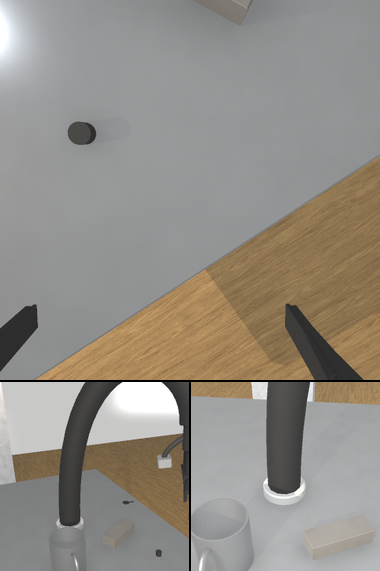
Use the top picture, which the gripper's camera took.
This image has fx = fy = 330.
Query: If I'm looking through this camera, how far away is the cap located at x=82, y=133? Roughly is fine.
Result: 22 centimeters
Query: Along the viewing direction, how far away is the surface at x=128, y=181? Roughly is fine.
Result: 24 centimeters
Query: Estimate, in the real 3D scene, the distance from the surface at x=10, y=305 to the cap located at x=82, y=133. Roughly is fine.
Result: 15 centimeters
